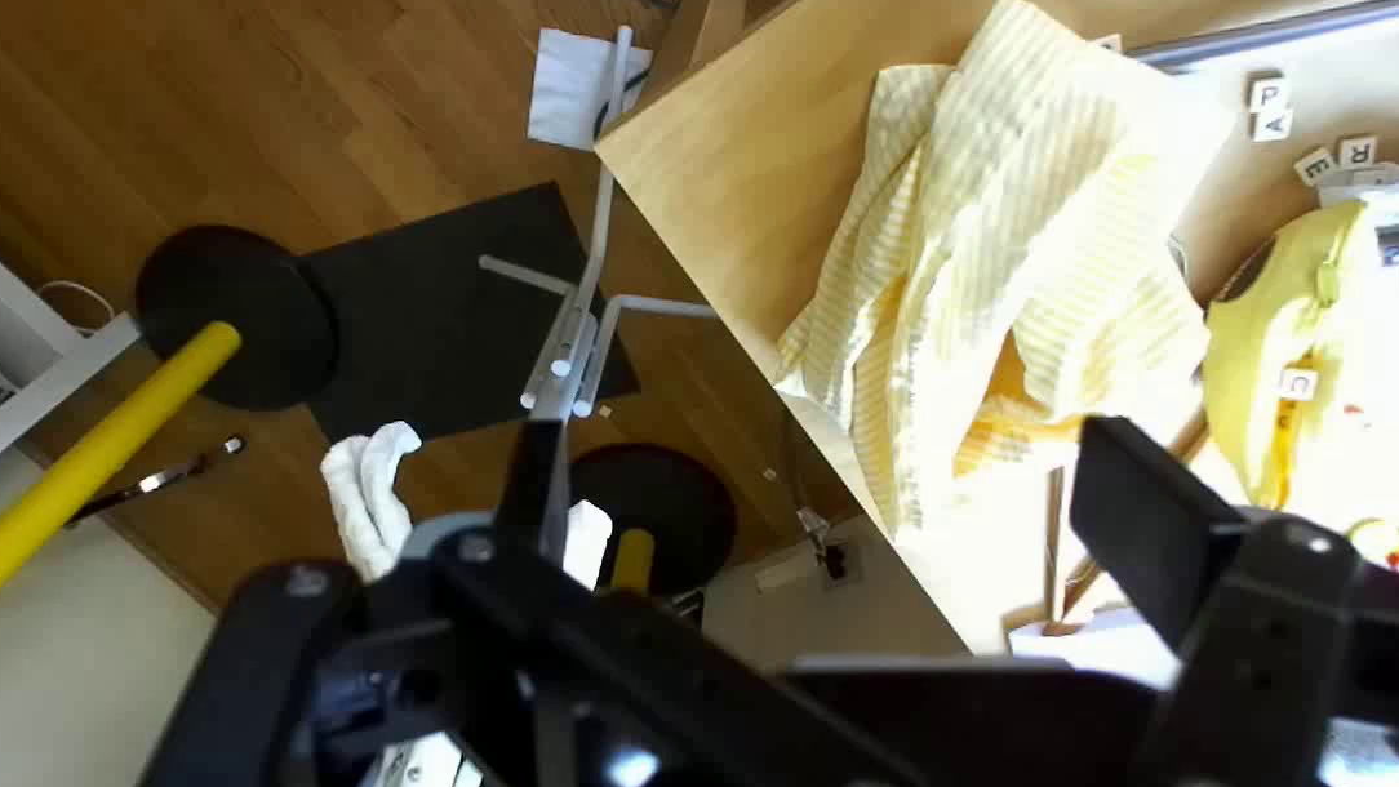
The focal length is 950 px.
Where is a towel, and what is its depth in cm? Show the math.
Position in the image: (999, 318)
Edge pixels: (933, 506), (1101, 47)
Apparent size = sqrt((1101 - 933)^2 + (506 - 47)^2) = 489 px
Real size: about 30.5 cm
Distance = focal length * real size / apparent size = 950 * 30.5 / 489 = 59.3 cm
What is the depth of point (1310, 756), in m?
0.07
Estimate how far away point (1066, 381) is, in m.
0.57
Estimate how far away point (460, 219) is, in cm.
150.5
